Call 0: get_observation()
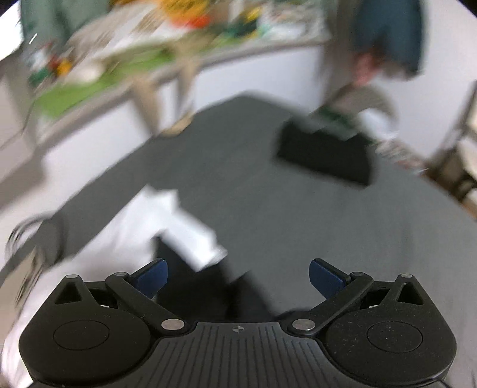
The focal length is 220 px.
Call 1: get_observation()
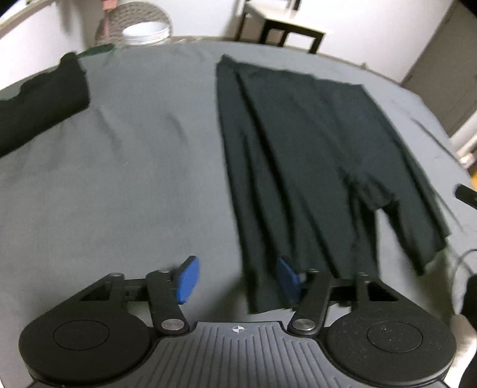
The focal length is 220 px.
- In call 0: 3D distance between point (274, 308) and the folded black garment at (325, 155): 31cm
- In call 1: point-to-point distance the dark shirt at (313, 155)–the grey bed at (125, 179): 22cm
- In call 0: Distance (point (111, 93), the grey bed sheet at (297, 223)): 39cm
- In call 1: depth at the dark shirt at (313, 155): 26cm
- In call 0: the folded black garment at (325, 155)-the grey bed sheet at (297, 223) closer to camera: The grey bed sheet
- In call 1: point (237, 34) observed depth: 118cm
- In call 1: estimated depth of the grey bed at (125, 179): 20cm
